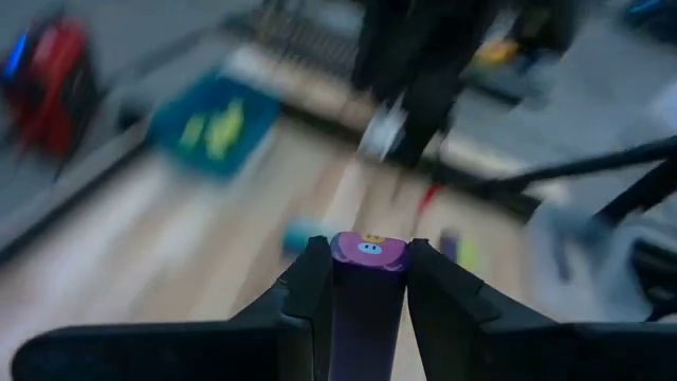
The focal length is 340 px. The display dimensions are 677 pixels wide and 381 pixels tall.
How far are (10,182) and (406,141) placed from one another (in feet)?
5.13

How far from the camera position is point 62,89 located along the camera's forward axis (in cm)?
129.6

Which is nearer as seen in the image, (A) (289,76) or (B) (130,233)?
(B) (130,233)

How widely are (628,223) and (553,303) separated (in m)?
0.20

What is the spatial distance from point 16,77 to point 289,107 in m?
1.14

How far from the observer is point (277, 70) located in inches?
29.59

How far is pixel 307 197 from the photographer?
1.725ft

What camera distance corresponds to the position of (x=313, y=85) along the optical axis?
74.9 cm

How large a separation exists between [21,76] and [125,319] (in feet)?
4.27

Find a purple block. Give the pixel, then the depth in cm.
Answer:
[366,277], 9.6 cm

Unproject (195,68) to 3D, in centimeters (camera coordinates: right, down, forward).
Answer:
(-92.2, -79.2, 214.6)

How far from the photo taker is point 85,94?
5.000ft

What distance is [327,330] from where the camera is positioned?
7.6 cm

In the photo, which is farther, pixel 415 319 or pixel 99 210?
pixel 99 210

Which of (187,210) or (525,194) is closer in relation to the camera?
(187,210)

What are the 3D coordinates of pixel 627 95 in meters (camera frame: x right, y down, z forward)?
(2.734, -0.937, 3.233)

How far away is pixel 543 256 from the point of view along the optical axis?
1.819ft

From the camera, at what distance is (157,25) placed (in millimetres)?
2386
